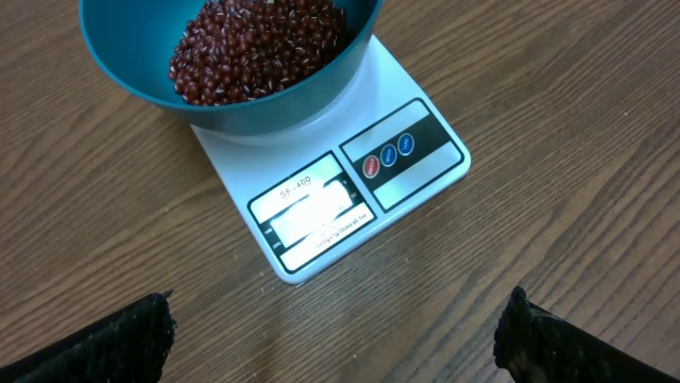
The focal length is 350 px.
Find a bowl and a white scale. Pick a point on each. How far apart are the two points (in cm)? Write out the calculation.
Bowl: at (133, 28), depth ≈ 21.2 cm
White scale: at (326, 179), depth ≈ 23.1 cm
Offset in the image plane ≈ 15.2 cm
Depth offset = 23.1 - 21.2 = 1.9 cm
Distance = √(offset in the image plane² + depth offset²) = √(15.2² + 1.9²) = 15.3 cm
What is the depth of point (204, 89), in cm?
22.3
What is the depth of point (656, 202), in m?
0.232
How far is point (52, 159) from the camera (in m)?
0.273
